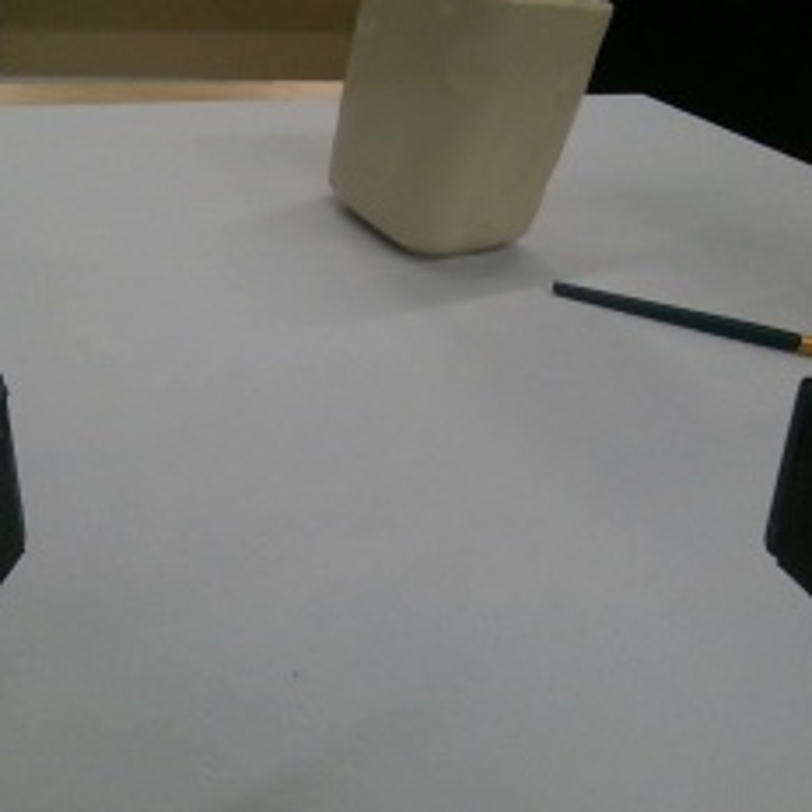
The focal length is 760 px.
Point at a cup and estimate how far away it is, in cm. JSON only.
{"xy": [477, 43], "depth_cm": 27.8}
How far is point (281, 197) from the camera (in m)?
0.363
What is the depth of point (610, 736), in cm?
16.6
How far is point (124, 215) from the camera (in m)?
0.319
